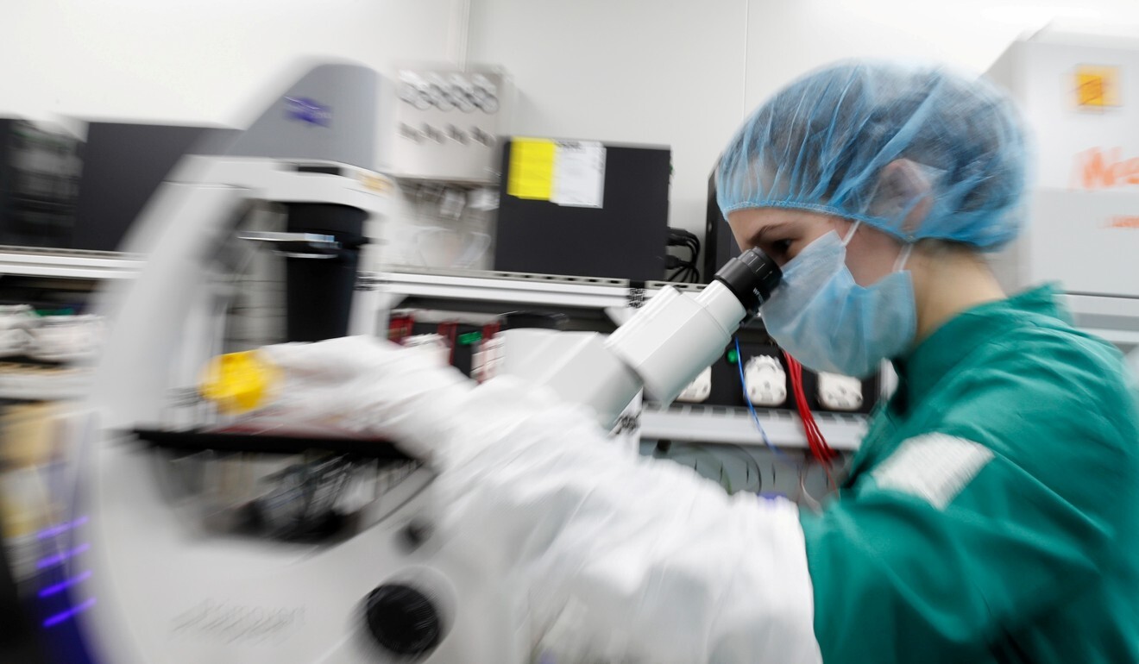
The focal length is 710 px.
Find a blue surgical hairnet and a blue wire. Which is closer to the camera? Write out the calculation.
Blue surgical hairnet: pixel (885, 153), depth ≈ 52.2 cm
Blue wire: pixel (753, 407), depth ≈ 95.2 cm
Comparison: 52.2 < 95.2
Answer: blue surgical hairnet
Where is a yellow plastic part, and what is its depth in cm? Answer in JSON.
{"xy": [239, 382], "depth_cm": 44.0}
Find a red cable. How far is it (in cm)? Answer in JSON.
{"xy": [808, 419], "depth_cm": 92.3}
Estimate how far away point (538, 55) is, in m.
1.19
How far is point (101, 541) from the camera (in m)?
0.45
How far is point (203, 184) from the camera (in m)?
0.47
